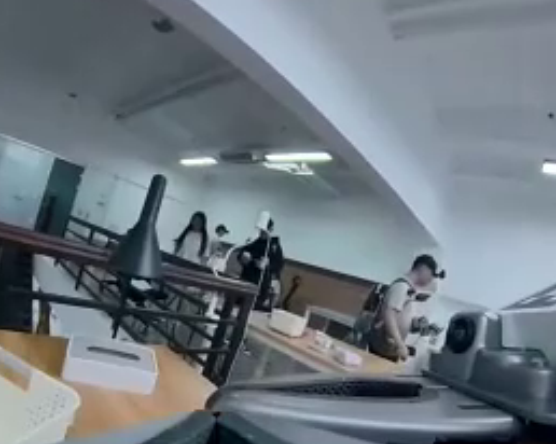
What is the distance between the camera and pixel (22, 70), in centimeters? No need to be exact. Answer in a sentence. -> Pixel (22, 70) appears at a camera distance of 405 cm.
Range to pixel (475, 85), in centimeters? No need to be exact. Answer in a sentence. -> The distance from the camera to pixel (475, 85) is 305 cm.
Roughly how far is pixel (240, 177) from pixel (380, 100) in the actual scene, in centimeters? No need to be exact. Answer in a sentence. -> A straight line from pixel (240, 177) to pixel (380, 100) would be 419 cm long.
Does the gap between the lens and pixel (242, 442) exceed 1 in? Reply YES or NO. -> YES
